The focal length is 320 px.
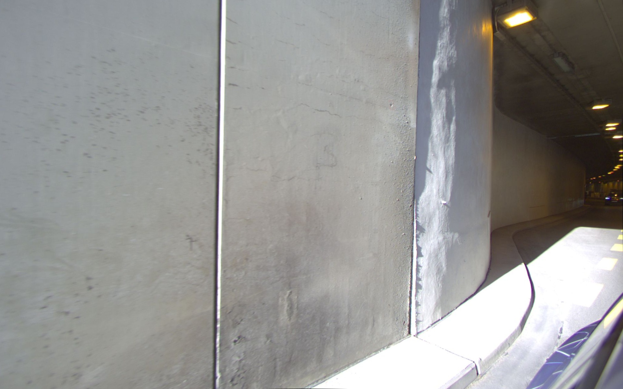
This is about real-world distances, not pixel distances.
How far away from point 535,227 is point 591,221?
201 inches

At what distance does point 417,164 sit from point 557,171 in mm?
21917

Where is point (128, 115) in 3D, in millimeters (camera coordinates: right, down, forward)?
(-836, -339, 1502)

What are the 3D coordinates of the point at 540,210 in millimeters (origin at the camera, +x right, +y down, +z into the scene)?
(11959, 975, 16537)

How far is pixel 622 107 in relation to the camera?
1177cm

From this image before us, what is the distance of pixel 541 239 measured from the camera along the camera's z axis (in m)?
10.0

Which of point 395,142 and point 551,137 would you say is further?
point 551,137

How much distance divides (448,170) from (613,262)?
6647 mm

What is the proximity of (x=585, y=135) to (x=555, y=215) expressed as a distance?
4.58m

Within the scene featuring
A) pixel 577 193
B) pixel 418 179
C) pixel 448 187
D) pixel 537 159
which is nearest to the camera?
pixel 418 179

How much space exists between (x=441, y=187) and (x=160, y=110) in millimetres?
2894

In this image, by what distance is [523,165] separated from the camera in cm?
1455

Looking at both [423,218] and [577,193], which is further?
[577,193]

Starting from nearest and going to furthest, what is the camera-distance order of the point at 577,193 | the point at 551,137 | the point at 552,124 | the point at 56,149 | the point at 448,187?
1. the point at 56,149
2. the point at 448,187
3. the point at 552,124
4. the point at 551,137
5. the point at 577,193

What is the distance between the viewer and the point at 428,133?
3262 millimetres

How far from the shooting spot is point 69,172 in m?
1.37

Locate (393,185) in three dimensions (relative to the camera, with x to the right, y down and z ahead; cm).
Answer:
(76, -5, 286)

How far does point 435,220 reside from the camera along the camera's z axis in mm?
3357

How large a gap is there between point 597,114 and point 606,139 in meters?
9.09

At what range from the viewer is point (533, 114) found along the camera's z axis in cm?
1307

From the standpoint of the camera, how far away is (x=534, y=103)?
11453 millimetres

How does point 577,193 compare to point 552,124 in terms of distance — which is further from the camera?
point 577,193

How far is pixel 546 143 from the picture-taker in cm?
1739
